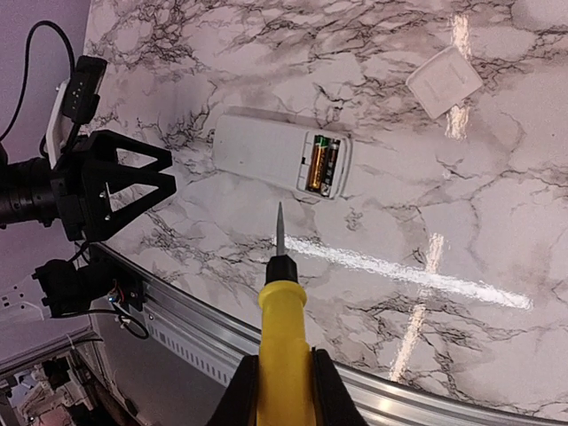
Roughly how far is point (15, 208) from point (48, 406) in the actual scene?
Approximately 1.26 m.
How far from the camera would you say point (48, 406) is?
Approximately 0.84 m.
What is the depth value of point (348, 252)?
Approximately 0.25 m.
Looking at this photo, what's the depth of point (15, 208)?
Approximately 0.20 m.
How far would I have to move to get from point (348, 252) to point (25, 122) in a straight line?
Approximately 0.64 m.
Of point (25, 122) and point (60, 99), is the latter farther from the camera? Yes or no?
No.
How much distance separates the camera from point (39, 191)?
Approximately 0.21 m.
